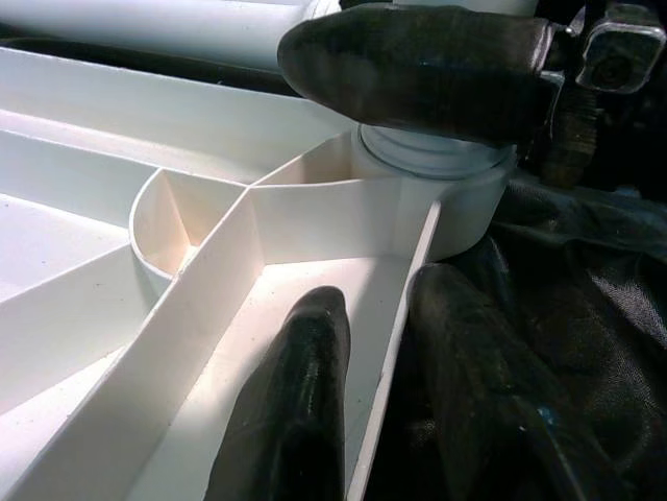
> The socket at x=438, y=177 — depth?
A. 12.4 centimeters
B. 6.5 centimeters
A.
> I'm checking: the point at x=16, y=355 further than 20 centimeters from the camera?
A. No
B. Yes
A.
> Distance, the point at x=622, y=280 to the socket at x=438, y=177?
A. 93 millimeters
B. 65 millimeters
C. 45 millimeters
B.
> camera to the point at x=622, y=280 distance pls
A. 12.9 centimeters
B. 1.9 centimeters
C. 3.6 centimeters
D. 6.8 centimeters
A.
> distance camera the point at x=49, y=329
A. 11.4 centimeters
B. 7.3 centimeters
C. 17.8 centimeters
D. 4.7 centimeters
A.
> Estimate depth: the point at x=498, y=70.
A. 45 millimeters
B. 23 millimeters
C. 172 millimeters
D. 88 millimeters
D.
